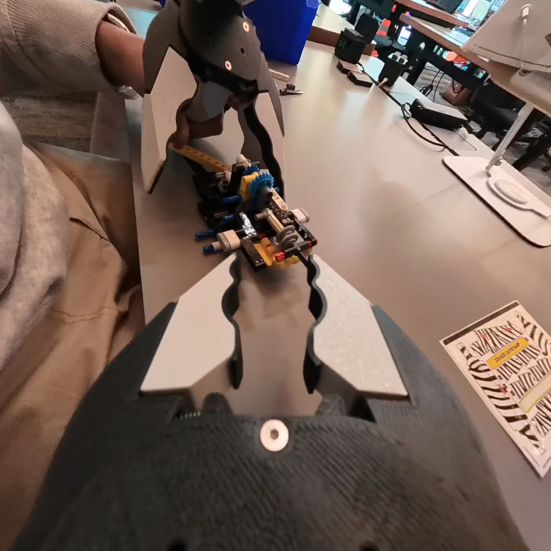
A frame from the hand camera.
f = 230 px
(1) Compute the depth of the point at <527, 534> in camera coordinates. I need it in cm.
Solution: 14.6 cm.
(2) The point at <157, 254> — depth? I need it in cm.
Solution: Around 18.9 cm.
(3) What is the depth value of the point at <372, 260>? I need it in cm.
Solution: Estimated at 24.8 cm.
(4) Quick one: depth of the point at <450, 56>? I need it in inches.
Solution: Depth: 68.4 in.
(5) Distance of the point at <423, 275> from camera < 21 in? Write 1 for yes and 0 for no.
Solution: 1
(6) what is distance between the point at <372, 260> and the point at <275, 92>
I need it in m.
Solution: It comes to 0.193 m.
